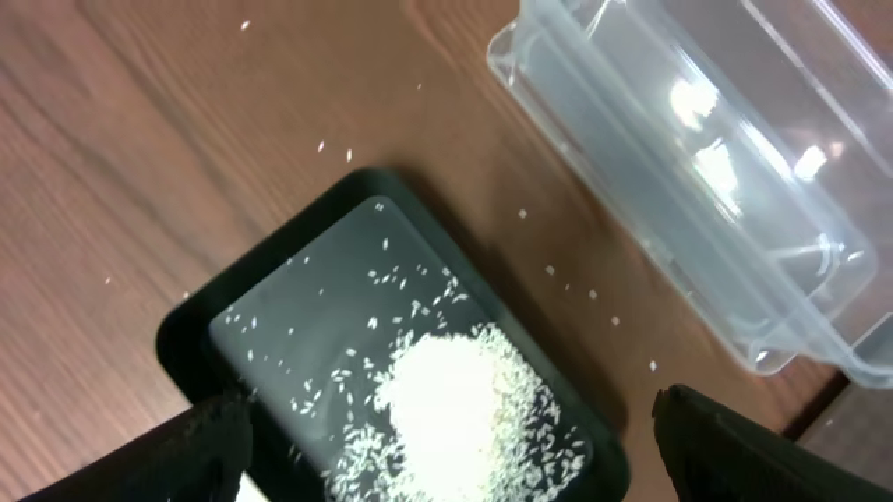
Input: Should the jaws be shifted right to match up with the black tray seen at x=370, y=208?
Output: no
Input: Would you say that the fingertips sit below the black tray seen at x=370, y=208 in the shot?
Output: Yes.
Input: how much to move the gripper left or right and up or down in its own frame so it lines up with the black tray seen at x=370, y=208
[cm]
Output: It's 5.8 cm left and 4.6 cm down in the gripper's frame.
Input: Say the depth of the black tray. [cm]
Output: Its depth is about 33.1 cm.
